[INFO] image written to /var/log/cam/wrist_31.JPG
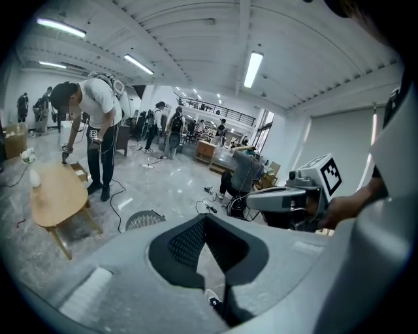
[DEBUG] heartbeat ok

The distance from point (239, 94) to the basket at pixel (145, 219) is 397 cm.
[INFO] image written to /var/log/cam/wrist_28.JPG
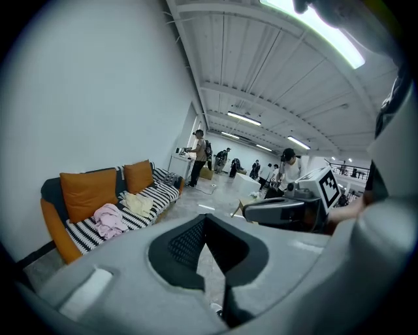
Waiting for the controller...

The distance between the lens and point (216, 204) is 224 cm.
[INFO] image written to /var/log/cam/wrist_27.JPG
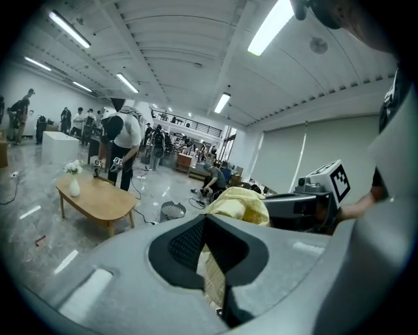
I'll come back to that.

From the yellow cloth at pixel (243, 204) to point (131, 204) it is 105 cm.
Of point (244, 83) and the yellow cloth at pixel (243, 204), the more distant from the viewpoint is point (244, 83).
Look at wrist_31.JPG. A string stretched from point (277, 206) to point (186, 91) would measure 561 cm.
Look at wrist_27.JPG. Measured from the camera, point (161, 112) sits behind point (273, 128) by 170 cm.
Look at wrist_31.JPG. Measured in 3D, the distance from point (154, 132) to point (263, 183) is 359 cm.
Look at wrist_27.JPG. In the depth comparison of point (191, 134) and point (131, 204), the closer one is point (131, 204).
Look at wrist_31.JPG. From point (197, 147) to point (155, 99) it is 305 cm.
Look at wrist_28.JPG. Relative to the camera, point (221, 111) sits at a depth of 375 cm.
